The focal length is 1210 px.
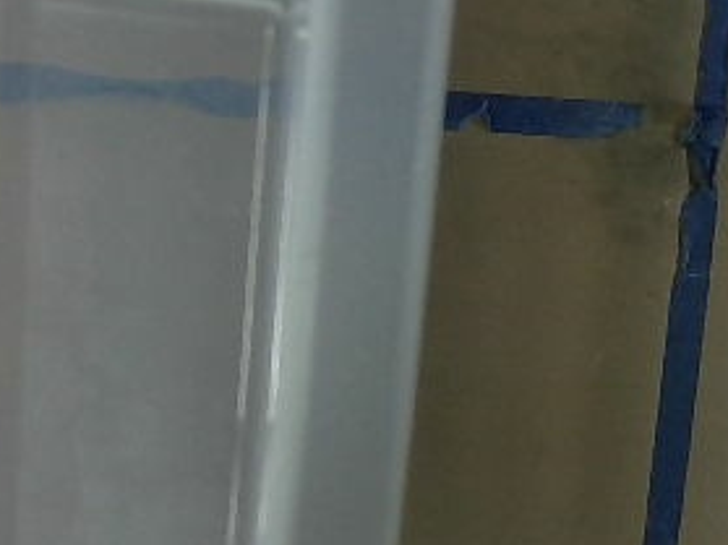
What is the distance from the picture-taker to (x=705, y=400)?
32.5cm

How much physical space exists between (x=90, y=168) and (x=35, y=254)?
0.026m

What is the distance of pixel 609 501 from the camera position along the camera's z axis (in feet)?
1.091

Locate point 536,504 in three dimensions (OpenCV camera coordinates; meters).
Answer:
(0.048, 0.065, 0.334)

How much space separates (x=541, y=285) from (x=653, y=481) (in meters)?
0.065

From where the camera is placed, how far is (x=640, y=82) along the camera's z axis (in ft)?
1.002

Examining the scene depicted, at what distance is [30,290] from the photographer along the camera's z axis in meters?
0.318

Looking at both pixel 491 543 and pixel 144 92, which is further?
pixel 491 543

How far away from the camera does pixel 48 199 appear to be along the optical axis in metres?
0.314

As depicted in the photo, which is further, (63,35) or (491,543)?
(491,543)

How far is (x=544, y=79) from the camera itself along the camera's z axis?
0.306 m

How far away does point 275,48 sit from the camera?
30.6cm

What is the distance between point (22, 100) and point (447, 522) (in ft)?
0.515

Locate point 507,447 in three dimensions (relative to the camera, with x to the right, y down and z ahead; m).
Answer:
(0.039, 0.048, 0.330)

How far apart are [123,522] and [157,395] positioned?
0.037m

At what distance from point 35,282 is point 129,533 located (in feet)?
0.233

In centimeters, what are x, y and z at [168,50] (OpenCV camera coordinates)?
(-4.8, -5.5, 30.6)

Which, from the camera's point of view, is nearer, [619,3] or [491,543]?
[619,3]

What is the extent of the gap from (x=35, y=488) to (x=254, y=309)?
2.93 inches

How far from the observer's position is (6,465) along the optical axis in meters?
0.328

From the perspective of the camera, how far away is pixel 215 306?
0.319 meters
